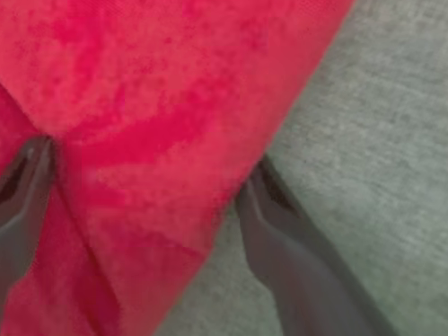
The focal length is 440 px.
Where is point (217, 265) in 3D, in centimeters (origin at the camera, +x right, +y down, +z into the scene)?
(-0.2, 2.2, 10.6)

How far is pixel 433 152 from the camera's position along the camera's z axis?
0.296 feet

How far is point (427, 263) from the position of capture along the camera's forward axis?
95 mm

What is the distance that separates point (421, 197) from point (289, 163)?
0.02m

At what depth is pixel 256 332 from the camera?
0.11 m

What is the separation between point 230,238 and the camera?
104 millimetres

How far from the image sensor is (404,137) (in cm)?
9.1

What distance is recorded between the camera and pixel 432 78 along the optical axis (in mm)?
87

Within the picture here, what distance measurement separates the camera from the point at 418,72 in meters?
0.09

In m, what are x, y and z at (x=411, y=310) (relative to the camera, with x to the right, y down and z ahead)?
(0.035, 0.027, 0.098)

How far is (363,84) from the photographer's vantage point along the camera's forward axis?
0.09 metres

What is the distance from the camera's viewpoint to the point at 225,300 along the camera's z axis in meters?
0.11

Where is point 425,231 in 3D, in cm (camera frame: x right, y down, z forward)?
(3.7, 1.1, 9.4)
